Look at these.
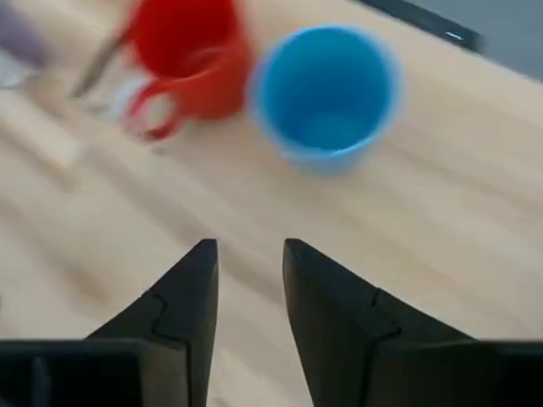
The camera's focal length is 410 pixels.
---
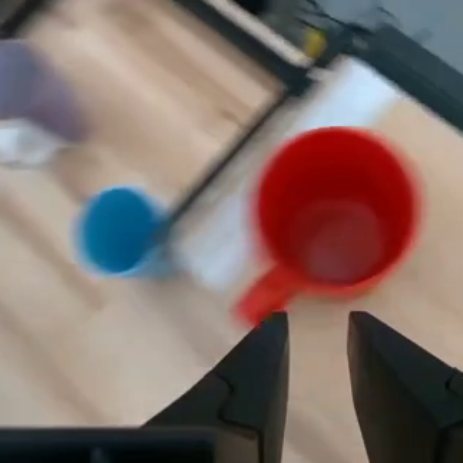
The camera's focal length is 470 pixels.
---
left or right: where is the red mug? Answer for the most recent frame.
Right
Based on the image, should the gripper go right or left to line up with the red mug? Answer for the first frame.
Left
